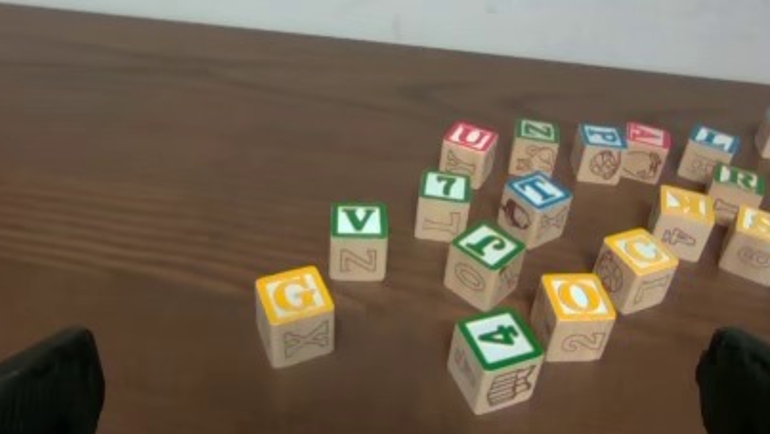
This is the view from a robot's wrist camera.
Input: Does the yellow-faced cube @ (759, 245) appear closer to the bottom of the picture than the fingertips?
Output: no
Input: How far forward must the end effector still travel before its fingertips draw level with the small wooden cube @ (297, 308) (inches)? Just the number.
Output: 5.8
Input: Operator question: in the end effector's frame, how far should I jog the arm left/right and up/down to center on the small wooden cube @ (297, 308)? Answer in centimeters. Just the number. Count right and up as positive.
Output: -4.4, -11.6
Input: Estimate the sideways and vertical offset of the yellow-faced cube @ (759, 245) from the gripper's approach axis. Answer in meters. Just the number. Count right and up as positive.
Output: 0.206, -0.133
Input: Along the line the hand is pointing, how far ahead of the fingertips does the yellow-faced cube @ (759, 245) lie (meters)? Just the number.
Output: 0.219
